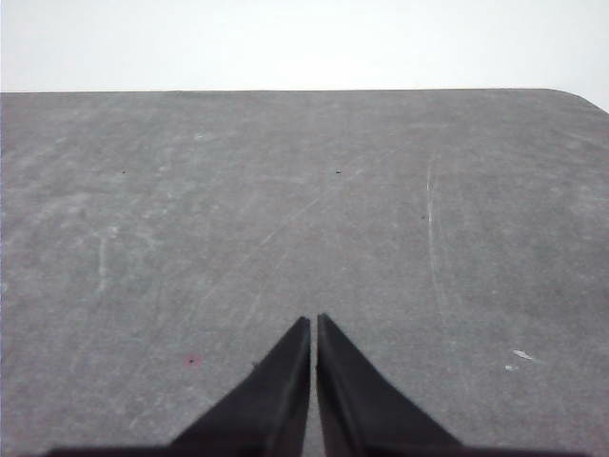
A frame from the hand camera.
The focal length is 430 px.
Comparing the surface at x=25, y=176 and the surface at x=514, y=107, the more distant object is the surface at x=514, y=107.
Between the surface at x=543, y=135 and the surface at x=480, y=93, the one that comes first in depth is the surface at x=543, y=135.
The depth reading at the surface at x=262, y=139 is 0.531m.
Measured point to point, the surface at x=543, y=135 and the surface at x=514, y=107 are 0.110m apart.
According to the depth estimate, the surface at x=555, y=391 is 0.235m from the camera.
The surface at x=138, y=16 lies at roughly 0.638m from the camera.
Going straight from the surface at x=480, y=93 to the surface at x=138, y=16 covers 0.529m.
